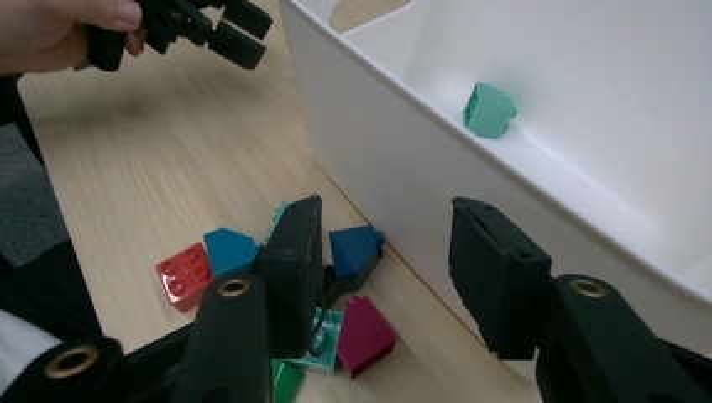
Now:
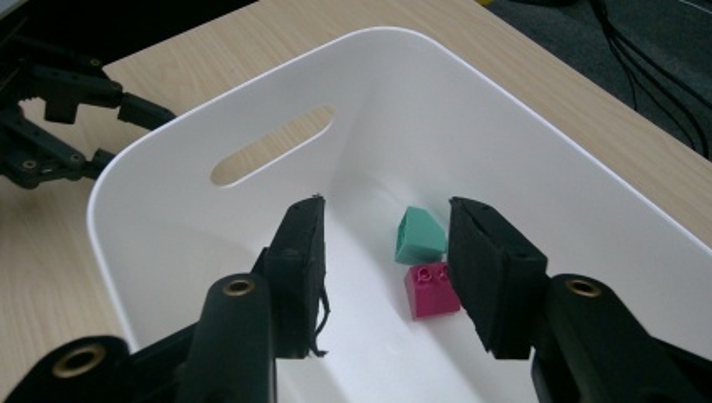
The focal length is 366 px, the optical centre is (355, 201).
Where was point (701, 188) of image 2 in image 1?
out of view
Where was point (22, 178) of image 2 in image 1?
[168, 28]
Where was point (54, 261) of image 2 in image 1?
[161, 144]
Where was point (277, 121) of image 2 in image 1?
out of view
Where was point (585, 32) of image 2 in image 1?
hidden
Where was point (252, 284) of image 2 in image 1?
on the gripper
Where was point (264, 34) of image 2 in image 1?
out of view
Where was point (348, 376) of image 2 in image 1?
hidden
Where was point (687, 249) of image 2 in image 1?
out of view
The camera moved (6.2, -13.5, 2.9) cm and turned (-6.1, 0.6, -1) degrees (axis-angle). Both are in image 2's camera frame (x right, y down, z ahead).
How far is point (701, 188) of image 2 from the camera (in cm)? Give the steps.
Same point in image 1: out of view, so can't triangulate
Depth by eye ≈ 32.2 cm
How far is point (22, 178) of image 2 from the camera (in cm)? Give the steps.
Same point in image 1: (168, 28)
Lens distortion: small
With the camera's turn undone = (168, 28) rotated by (6.1, -0.6, 1) degrees = (155, -27)
Shift in y = -27 − 178 = -205 px
Pixels from centre = -27 − 201 = -228 px
Depth = (focal length × move down − pixels from centre × move ahead) ÷ shift = (366 × (-13.5) − (-228) × 2.9) ÷ (-205) = (-4941 − (-661.2)) ÷ (-205) = -4279.8 ÷ (-205) = 20.9 cm
